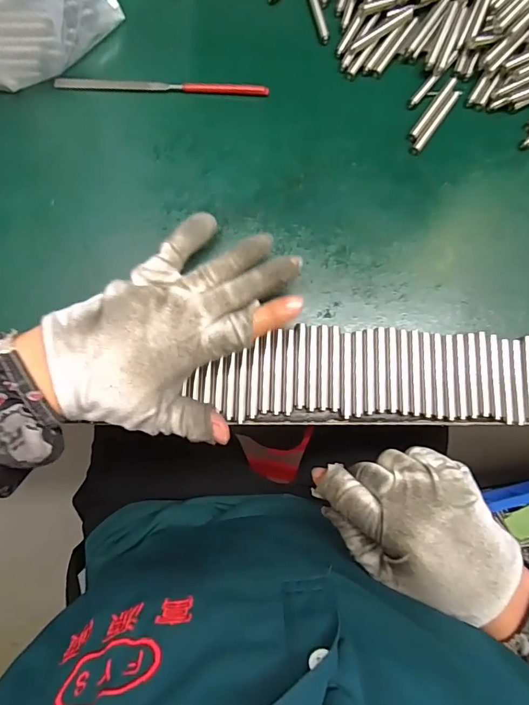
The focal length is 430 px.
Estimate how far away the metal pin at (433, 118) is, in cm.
32.4
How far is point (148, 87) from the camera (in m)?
0.322
